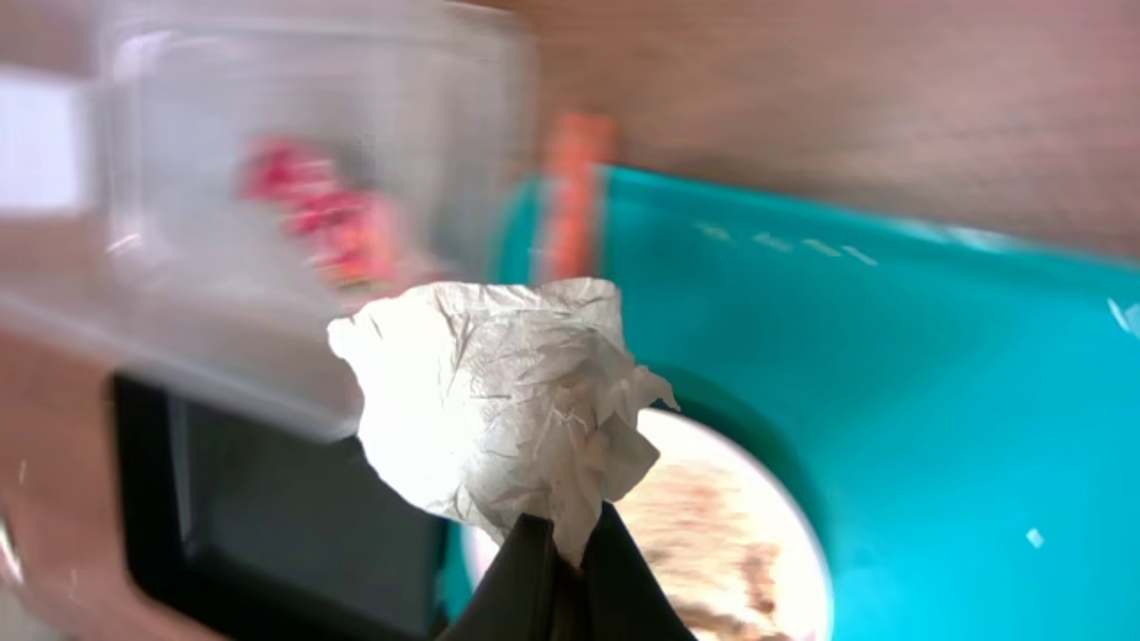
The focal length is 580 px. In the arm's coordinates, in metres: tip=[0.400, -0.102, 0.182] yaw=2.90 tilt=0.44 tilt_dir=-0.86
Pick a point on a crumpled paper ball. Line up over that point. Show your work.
Crumpled paper ball: pixel (499, 410)
Where the gripper would land: (715, 319)
Offset right in the picture: about -0.009 m
Offset up in the picture: about 0.020 m, after correcting for the viewing angle (in raw pixels, the point is below the landing spot)
Picture right, in the arm's axes = (cos(yaw), sin(yaw)) = (cos(2.90), sin(2.90)) = (-0.971, 0.239)
Picture up, in the arm's axes = (-sin(yaw), cos(yaw)) = (-0.239, -0.971)
Move = offset right * picture right + offset up * picture up = -0.009 * (-0.971, 0.239) + 0.020 * (-0.239, -0.971) = (0.004, -0.022) m
Goal = tip + move = (0.400, -0.102) + (0.004, -0.022) = (0.404, -0.124) m
Distance to move = sqrt(0.004^2 + (-0.022)^2) = 0.022 m
Lined up before moving (within 0.02 m)? 0.022 >= 0.02, so no
